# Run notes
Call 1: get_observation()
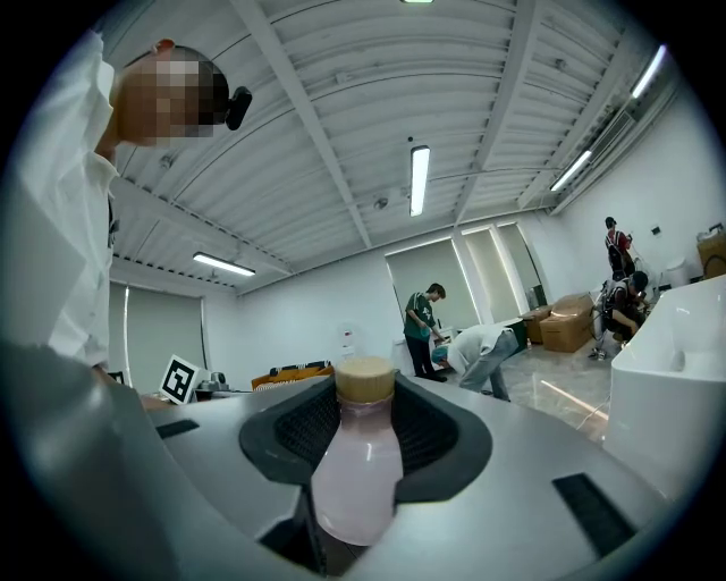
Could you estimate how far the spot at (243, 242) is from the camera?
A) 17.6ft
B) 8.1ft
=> B
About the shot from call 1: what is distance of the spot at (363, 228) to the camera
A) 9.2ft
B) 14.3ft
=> A
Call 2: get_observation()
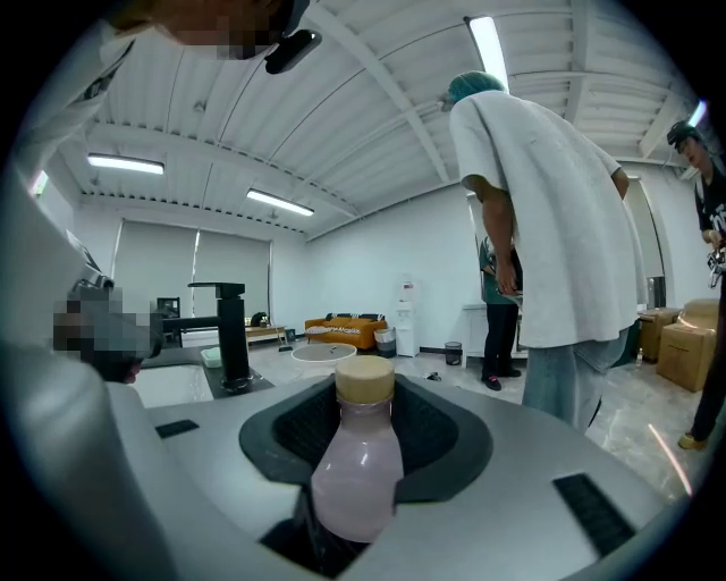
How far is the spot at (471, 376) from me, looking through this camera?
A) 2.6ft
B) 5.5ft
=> B
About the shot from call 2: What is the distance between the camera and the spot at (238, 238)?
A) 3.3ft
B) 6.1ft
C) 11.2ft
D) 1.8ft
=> C
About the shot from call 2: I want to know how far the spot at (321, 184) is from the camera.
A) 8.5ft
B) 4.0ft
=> A
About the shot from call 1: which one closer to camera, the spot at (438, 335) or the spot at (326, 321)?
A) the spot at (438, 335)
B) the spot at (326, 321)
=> A
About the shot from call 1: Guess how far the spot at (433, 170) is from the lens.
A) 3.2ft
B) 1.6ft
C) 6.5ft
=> C
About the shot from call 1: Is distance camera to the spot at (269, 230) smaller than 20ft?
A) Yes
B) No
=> A
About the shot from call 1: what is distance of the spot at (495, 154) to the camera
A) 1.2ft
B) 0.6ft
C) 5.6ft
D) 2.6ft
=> C
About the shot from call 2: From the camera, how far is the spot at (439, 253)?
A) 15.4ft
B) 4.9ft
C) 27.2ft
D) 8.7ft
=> D
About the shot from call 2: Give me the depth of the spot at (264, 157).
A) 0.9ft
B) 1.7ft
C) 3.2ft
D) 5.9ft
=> D
